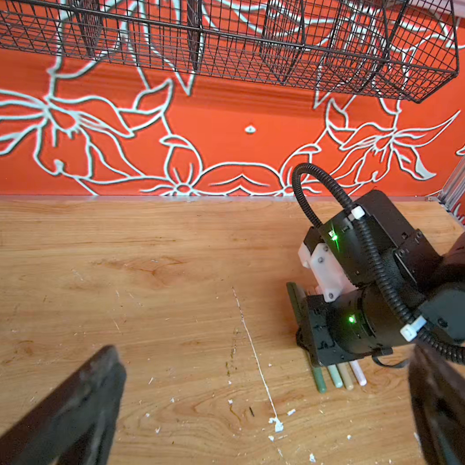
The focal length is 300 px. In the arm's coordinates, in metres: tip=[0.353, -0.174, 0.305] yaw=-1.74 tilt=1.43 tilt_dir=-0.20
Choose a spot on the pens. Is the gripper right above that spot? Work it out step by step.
Pens: pixel (335, 376)
Going straight down, the gripper lands: below the picture
Error right in the picture ≈ 0.157 m
Error up in the picture ≈ 0.134 m
Picture right, in the arm's axes = (cos(yaw), sin(yaw)) = (cos(-1.74), sin(-1.74)) = (-0.168, -0.986)
Picture up, in the arm's axes = (-sin(yaw), cos(yaw)) = (0.986, -0.168)
Move = error right · picture right + error up · picture up = 0.157 · (-0.168, -0.986) + 0.134 · (0.986, -0.168) = (0.106, -0.177) m
Goal = tip + move = (0.353, -0.174) + (0.106, -0.177) = (0.459, -0.351) m
Length of the move = √(0.106² + (-0.177)²) = 0.206 m
Lined up (within 0.02 m)? 0.206 ≥ 0.02, so no
